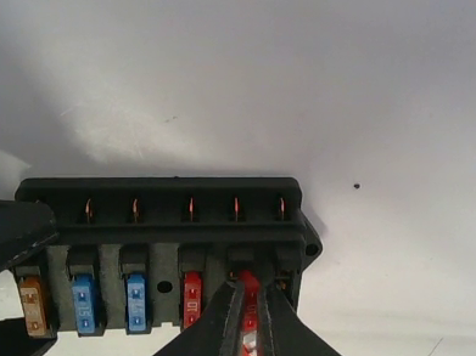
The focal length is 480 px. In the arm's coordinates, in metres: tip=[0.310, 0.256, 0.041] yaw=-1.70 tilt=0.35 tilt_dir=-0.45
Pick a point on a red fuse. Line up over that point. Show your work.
Red fuse: pixel (194, 284)
Where the gripper would land: (232, 236)
Offset right in the image: about -0.014 m
Offset up in the image: about -0.001 m
Image right, in the arm's axes = (cos(yaw), sin(yaw)) = (cos(-1.70), sin(-1.70)) = (-0.129, -0.992)
Image up, in the arm's axes = (-sin(yaw), cos(yaw)) = (0.992, -0.129)
Move = offset right * image right + offset up * image up = -0.014 * (-0.129, -0.992) + (-0.001) * (0.992, -0.129) = (0.001, 0.014) m
Goal = tip + move = (0.310, 0.256) + (0.001, 0.014) = (0.311, 0.270) m
Distance to move = sqrt(0.001^2 + 0.014^2) = 0.014 m
Lined up before moving (within 0.02 m)? 0.014 < 0.02, so yes
